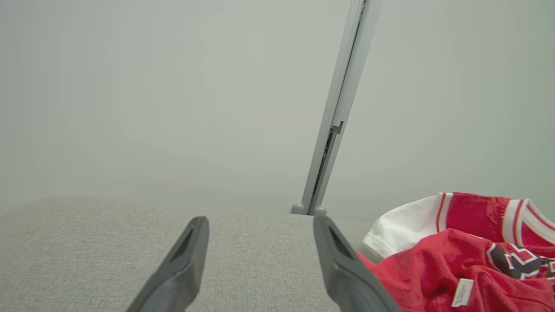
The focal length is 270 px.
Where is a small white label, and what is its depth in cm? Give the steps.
Location: (461, 297)
Opposite edges: (459, 306), (466, 279)
Apparent size = √((466 - 459)² + (306 - 279)²) = 28 px
Physical size ≈ 2.5 cm
Distance from the camera = focal length × physical size / apparent size = 270 × 2.5 / 28 = 24.1 cm
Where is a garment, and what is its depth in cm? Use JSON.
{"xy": [454, 237], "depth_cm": 27.7}
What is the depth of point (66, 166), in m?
0.69
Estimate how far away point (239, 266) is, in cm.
30.4
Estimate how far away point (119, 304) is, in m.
0.23
